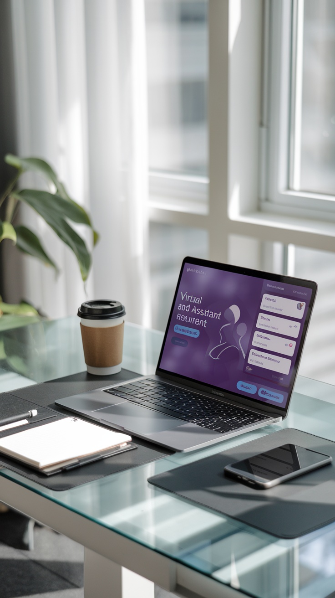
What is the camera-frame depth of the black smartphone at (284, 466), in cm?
203.6
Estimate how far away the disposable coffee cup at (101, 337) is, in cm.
239.7
